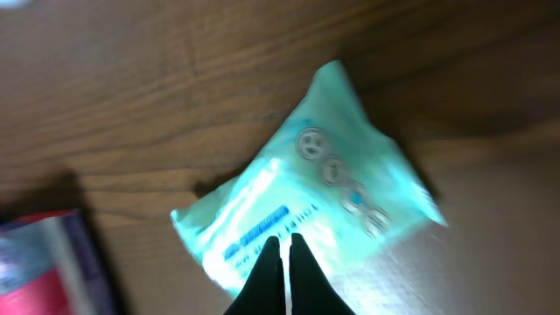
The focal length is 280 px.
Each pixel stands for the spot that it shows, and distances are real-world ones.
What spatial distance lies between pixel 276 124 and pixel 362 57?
56 millimetres

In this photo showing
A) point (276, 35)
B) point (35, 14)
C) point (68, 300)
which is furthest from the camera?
point (35, 14)

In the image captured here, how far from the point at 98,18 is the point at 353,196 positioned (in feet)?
0.657

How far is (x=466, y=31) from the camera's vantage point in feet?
0.402

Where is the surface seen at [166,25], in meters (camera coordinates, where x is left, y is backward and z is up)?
(0.068, -0.172, 0.080)

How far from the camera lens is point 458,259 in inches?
5.35

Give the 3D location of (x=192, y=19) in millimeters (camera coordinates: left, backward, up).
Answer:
(50, -166, 80)

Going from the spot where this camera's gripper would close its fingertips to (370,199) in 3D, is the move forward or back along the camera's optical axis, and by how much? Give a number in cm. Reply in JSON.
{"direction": "forward", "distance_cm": 2.8}

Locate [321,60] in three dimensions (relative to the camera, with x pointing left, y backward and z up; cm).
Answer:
(-2.2, -14.5, 4.9)

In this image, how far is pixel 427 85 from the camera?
0.428 ft

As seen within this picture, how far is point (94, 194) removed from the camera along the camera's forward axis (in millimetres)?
213

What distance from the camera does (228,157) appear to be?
0.170 m

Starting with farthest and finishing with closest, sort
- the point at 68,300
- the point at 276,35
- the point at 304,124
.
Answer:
the point at 68,300 > the point at 276,35 > the point at 304,124

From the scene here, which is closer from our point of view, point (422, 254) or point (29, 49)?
point (422, 254)

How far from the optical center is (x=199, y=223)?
0.147 meters

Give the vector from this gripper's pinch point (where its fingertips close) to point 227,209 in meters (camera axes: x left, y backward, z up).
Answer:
(0.024, -0.042, 0.009)

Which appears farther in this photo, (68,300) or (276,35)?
(68,300)

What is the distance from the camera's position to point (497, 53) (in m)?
0.120

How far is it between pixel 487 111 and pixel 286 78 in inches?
3.73

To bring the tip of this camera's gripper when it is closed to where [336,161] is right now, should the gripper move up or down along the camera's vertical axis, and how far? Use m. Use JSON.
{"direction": "up", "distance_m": 0.033}

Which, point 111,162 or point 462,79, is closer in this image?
point 462,79

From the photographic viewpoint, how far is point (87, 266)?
20.5cm

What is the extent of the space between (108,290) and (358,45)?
0.242 meters

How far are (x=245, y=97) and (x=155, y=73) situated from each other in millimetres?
65

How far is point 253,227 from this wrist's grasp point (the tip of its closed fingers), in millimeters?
40

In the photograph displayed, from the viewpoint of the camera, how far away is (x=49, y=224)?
0.192m

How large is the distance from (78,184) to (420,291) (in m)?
0.243
